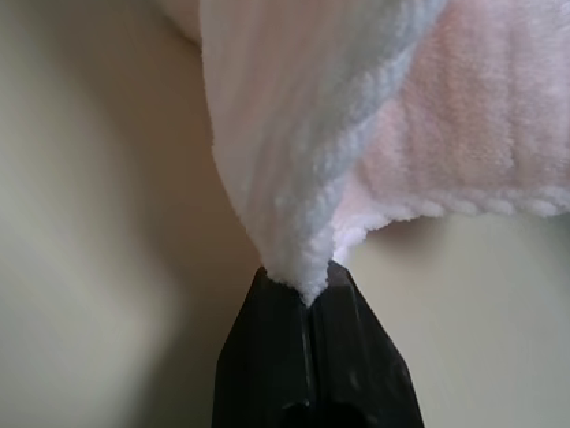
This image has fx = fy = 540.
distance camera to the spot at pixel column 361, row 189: 13 cm
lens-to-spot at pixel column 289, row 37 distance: 9 cm
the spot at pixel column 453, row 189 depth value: 13 cm
